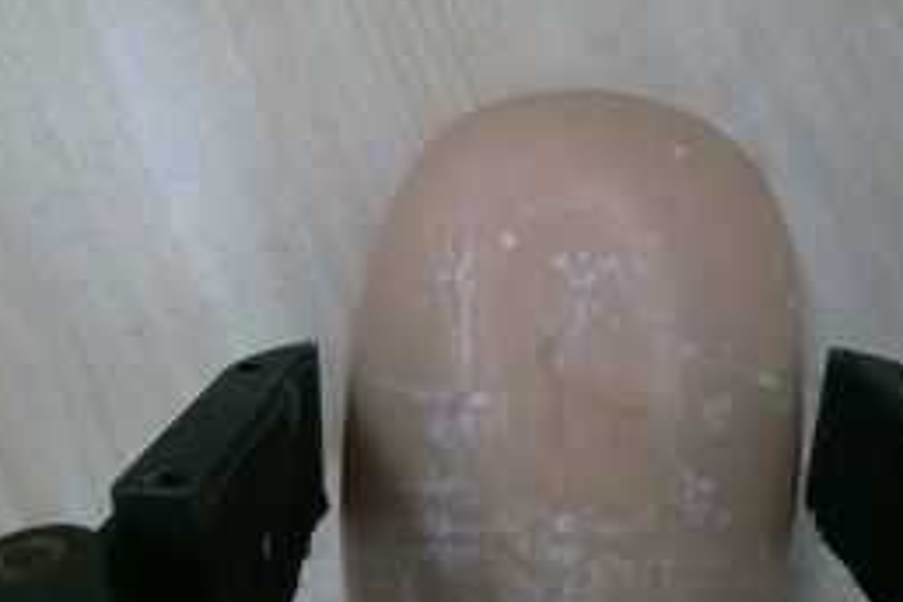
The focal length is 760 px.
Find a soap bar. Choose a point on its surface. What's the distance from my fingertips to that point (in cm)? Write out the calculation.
Where the fingertips would meet: at (551, 394), depth ≈ 11.2 cm
Soap bar: at (572, 418), depth ≈ 8.8 cm
Forward = object depth − fingertip depth = 8.8 − 11.2 = -2.4 cm
Right of the fingertips ≈ 0.0 cm
Down from the fingertips ≈ 0.1 cm
Distance = √(forward² + right² + down²) = √((-2.4)² + 0.0² + 0.1²) = 2.4 cm
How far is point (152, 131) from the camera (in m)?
0.114
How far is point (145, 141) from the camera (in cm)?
11.4
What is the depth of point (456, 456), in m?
0.088
